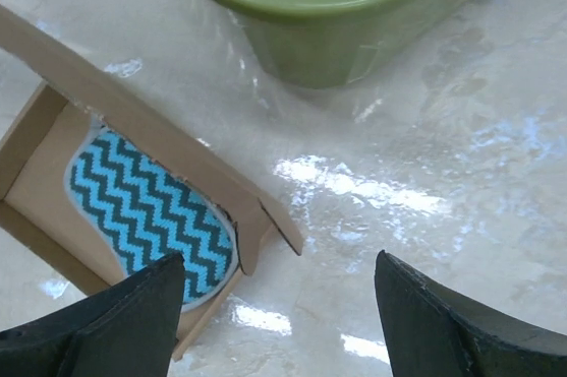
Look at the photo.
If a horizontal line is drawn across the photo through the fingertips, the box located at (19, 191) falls above it.
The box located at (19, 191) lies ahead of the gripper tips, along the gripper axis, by 138 mm.
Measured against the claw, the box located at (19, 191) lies left.
